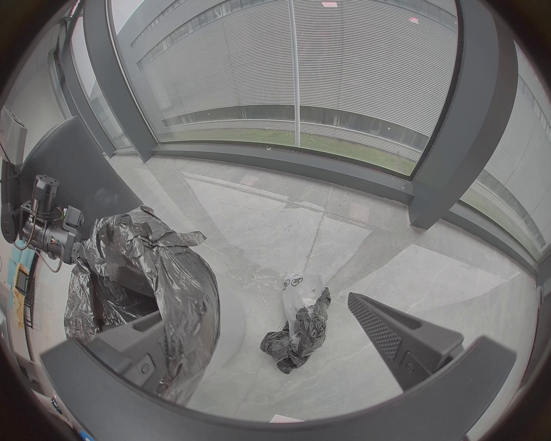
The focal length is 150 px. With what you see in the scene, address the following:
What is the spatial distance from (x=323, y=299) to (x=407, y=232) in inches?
12.79

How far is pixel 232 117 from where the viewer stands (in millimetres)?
496

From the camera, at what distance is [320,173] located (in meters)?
0.454

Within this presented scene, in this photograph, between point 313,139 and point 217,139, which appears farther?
point 217,139

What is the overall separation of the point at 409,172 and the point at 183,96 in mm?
921

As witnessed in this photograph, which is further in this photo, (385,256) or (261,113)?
(261,113)

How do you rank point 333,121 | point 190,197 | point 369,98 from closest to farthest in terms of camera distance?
point 369,98 < point 333,121 < point 190,197

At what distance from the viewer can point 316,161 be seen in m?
0.461

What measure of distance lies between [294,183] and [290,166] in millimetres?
63

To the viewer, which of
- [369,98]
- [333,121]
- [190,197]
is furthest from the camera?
[190,197]

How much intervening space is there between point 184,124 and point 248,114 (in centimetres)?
39.7

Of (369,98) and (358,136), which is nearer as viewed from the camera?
(369,98)

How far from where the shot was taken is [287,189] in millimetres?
464

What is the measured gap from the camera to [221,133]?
58.2 cm

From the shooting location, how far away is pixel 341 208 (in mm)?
401

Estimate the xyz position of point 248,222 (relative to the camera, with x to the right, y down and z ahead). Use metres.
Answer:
(-0.075, 0.001, 0.410)

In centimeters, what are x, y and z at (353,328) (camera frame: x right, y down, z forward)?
(15.7, 21.2, 23.9)

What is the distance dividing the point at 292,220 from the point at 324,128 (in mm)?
304

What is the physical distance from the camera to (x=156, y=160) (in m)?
0.755

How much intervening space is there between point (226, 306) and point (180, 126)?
2.795 feet

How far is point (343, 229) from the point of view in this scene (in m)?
0.365

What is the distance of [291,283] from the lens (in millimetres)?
259

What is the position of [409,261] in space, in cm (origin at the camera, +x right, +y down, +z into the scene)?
(33.8, 9.9, 29.0)
